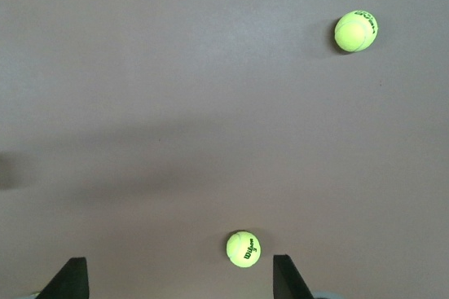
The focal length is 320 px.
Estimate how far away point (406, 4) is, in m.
0.556
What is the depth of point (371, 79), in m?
0.588
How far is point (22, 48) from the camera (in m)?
0.584
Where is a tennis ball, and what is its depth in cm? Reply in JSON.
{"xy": [356, 29], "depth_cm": 51.4}
